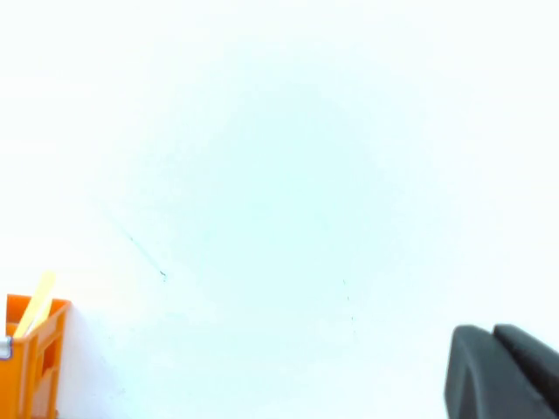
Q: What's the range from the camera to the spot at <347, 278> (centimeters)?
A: 62 cm.
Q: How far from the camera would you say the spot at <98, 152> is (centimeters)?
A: 58 cm.
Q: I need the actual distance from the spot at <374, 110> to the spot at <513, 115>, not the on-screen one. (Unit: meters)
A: 0.16 m.
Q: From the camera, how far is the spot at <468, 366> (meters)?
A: 0.10 m.
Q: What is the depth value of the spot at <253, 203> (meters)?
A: 0.60 m.
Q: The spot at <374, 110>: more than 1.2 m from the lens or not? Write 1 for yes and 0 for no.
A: 0
